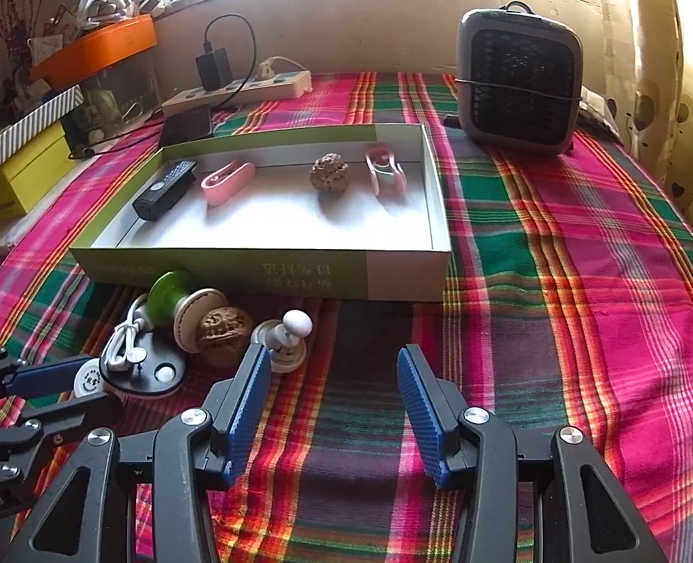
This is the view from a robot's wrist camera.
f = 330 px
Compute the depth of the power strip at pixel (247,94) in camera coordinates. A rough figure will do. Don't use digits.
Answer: Forty-two centimetres.
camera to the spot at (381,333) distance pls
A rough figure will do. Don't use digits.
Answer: Sixteen centimetres.
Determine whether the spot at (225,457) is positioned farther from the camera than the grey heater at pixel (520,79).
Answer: No.
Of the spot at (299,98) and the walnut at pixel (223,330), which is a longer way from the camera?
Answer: The spot at (299,98).
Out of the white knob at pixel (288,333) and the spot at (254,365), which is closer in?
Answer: The spot at (254,365).
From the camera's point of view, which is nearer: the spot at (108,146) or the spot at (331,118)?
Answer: The spot at (331,118).
